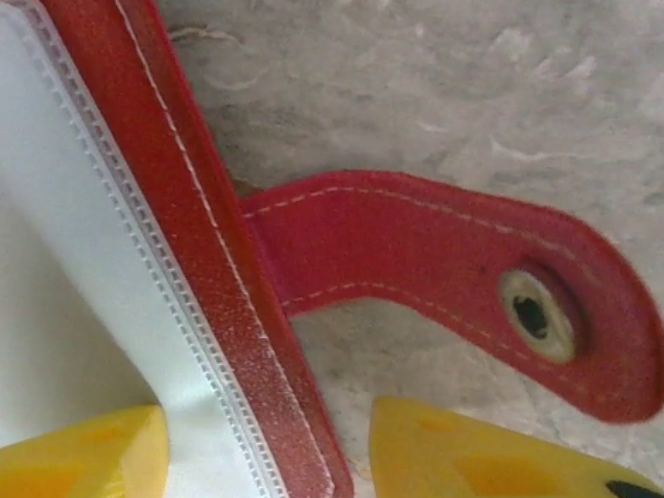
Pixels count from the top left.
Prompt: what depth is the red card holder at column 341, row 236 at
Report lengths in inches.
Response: 3.3

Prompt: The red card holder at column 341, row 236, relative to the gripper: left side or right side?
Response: right

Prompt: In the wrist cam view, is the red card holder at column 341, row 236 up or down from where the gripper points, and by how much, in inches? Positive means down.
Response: -1.3

